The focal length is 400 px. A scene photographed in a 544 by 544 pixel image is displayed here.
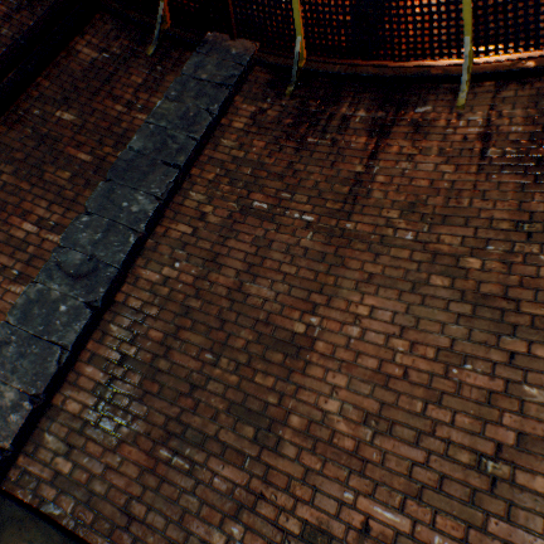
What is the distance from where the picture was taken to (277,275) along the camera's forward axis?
355 cm

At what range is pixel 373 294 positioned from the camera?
319 centimetres

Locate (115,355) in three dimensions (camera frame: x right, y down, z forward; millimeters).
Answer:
(-1313, 682, 3566)

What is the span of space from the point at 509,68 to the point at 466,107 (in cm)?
51

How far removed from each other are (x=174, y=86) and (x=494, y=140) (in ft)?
11.1

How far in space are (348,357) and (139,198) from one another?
244cm

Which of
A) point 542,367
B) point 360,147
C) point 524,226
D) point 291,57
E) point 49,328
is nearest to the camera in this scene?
point 542,367

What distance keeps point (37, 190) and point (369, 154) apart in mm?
3391

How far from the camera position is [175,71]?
15.6ft

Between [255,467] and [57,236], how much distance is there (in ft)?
9.23

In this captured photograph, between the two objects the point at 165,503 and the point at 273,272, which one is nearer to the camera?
the point at 165,503

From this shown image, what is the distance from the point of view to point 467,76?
368cm

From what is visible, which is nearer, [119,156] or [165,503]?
[165,503]

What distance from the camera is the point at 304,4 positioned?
3.91 meters

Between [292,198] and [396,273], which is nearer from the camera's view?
[396,273]

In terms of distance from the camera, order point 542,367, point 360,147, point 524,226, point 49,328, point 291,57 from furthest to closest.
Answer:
1. point 291,57
2. point 360,147
3. point 49,328
4. point 524,226
5. point 542,367

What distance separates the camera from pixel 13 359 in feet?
11.2

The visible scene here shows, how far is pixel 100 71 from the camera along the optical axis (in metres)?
4.67

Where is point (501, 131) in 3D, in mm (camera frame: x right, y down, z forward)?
(2035, -1245, 3357)

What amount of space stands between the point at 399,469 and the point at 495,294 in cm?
132

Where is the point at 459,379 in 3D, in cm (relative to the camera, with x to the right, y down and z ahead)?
(122, 68, 266)

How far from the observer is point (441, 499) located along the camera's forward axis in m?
2.44

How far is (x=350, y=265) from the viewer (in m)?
3.37
